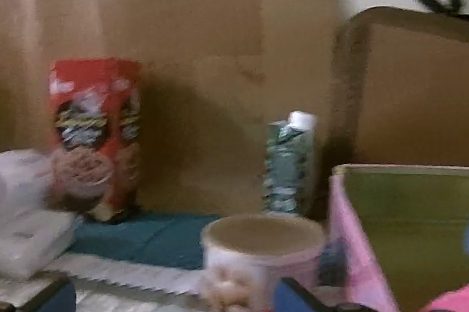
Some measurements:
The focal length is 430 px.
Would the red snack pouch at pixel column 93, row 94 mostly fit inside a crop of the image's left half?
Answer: Yes
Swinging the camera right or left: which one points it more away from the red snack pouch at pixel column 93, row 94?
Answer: Right
